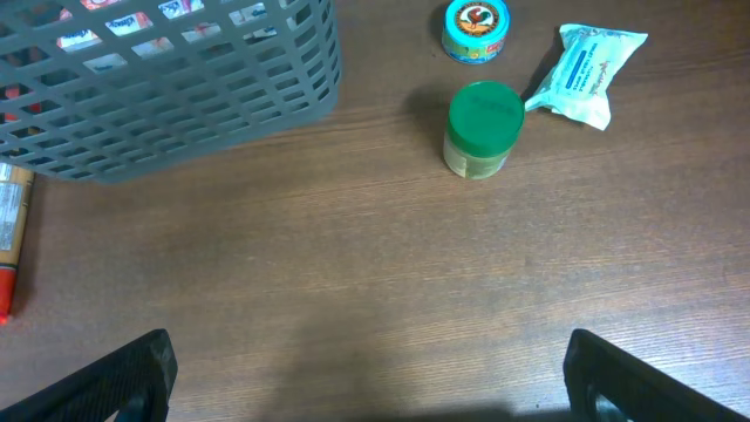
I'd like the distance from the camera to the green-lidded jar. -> ~13.3 inches
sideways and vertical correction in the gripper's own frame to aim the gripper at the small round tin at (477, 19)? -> 4.6 inches to the right, 3.5 inches up
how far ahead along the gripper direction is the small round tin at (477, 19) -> ~16.0 inches
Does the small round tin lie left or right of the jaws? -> right
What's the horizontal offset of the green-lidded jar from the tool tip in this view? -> 3.9 inches to the right
